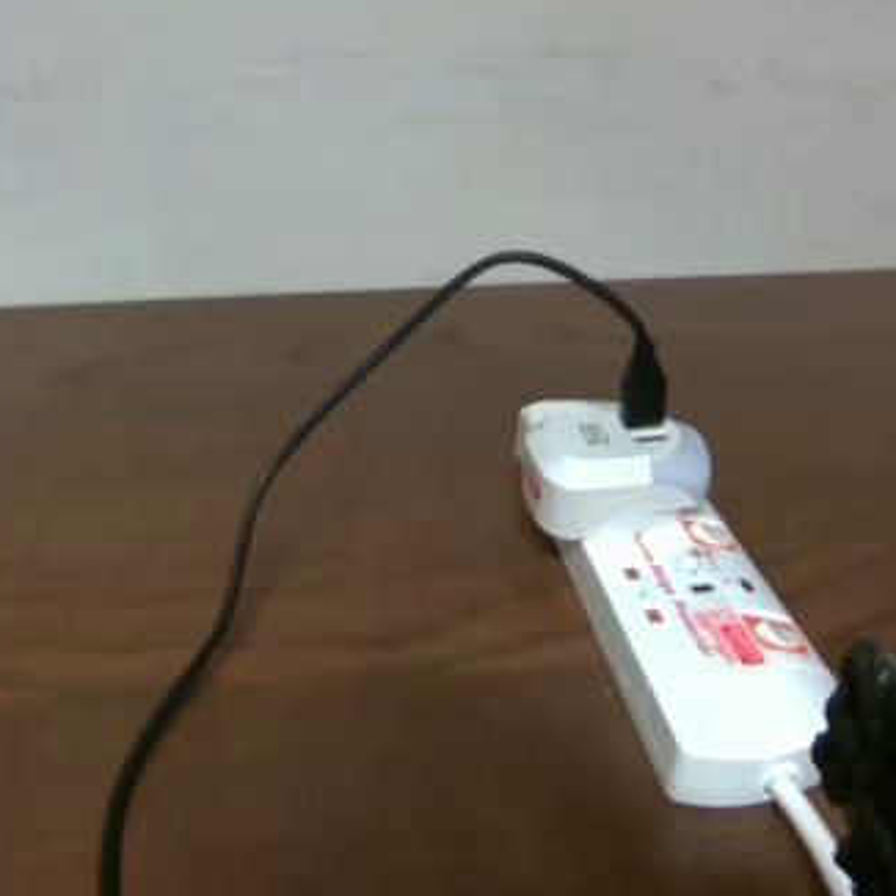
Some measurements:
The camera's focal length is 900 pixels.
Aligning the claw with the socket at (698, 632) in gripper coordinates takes 11.1 cm to the right and 11.5 cm down.
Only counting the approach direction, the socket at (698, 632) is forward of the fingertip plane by 16.7 cm.
